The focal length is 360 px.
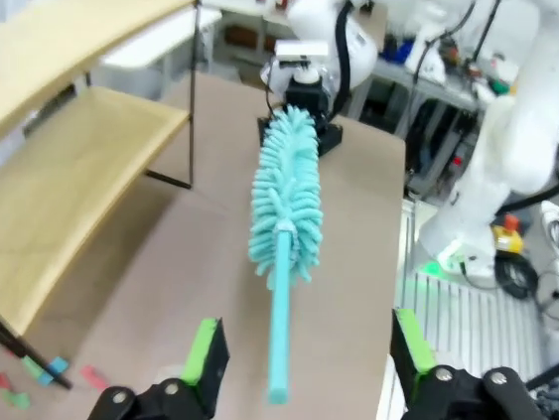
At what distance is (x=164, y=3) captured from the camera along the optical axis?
35.4cm

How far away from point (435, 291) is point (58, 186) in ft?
2.509

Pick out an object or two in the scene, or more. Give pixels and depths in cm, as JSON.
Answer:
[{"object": "shelf", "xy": [52, 144], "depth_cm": 43.1}]

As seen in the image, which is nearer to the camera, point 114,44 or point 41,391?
point 114,44

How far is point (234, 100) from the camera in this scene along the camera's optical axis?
862mm

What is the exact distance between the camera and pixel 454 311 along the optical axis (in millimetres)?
731

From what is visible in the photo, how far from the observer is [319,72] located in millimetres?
558

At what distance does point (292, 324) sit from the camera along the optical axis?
1.650 feet

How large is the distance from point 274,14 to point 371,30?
544 mm

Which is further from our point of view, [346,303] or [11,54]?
[346,303]

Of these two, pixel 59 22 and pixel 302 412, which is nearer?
pixel 59 22

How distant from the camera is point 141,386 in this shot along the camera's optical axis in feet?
1.314

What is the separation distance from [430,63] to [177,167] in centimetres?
149.0

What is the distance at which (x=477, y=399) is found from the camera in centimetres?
8.3

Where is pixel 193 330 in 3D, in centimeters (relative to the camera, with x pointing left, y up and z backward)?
(12.0, -16.5, -46.9)

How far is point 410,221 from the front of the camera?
2.953 ft

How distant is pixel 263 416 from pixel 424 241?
60.0cm

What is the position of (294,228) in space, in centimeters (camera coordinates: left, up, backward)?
(-1.3, -1.6, -30.6)
